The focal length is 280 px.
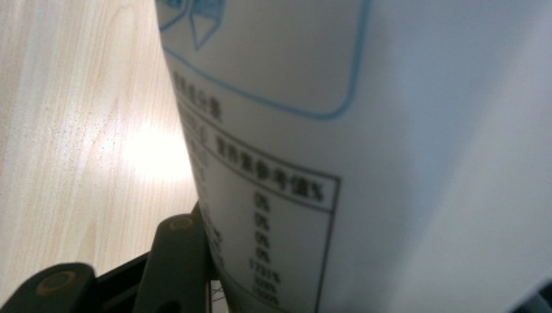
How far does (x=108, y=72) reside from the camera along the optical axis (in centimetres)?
18.5

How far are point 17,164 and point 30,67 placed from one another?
46 mm

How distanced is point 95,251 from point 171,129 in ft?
0.442

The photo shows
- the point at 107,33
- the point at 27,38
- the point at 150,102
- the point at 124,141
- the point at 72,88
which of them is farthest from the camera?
the point at 150,102

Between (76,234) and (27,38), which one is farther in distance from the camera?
(76,234)

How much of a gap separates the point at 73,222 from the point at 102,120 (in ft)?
0.212

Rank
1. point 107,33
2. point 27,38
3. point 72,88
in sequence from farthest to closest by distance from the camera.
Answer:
point 107,33, point 72,88, point 27,38

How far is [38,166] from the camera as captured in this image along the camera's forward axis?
0.139 meters

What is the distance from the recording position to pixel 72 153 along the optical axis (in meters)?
0.160

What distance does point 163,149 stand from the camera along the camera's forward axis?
27.3 centimetres

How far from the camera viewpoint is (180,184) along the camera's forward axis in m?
0.322

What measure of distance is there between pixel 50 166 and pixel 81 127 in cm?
3.0

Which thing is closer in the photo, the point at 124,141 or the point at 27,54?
the point at 27,54

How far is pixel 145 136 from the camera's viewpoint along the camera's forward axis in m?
0.238

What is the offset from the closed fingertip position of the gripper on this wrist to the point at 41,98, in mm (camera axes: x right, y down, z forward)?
(-124, -35, 25)

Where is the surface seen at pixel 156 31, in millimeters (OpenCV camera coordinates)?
(-102, -107, 242)

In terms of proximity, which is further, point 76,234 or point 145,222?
point 145,222

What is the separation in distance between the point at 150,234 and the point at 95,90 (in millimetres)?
143

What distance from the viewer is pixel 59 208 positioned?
15.4 cm

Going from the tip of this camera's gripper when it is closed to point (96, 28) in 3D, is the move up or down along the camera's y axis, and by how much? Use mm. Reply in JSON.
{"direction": "up", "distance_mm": 85}

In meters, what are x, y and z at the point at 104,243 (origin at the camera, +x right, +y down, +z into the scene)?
(-0.119, 0.060, 0.196)

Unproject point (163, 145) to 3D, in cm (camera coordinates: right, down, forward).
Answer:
(-10.8, -1.1, 27.2)

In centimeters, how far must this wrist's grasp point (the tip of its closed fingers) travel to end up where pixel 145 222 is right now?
19.2

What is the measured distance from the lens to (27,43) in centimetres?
12.9

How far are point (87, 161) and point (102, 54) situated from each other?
0.068 m

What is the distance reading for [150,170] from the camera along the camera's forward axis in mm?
252
